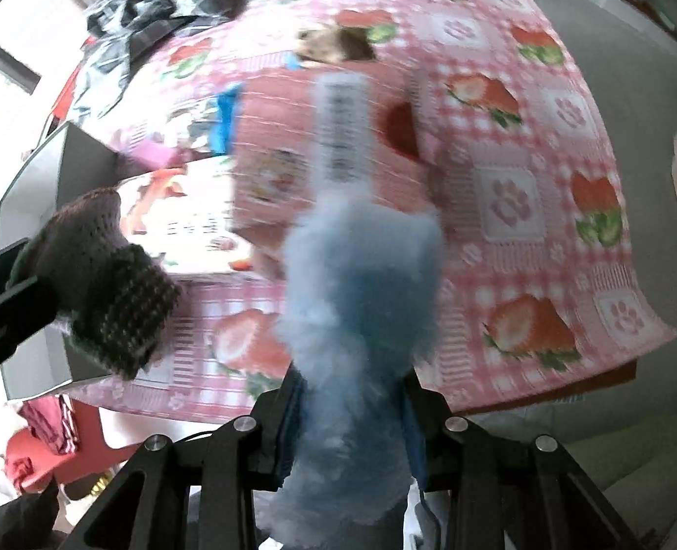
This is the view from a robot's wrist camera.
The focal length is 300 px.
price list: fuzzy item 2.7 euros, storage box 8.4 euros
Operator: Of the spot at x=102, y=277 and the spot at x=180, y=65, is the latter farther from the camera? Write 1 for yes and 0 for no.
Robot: 1
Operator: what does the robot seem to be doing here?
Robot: it looks like it's picking up soft items from among the clutter, maybe to sort or tidy them.
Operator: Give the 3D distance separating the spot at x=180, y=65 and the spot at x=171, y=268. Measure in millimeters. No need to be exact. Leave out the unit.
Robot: 316
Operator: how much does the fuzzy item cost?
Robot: 2.7 euros
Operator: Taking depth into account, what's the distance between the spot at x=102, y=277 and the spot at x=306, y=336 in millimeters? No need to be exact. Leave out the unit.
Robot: 73
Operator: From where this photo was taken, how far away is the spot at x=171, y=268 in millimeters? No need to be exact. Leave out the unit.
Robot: 199
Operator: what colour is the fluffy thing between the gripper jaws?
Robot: it's light blue.
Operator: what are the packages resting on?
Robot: they're on a table covered with a pink checked cloth that has strawberries and paw prints on it.
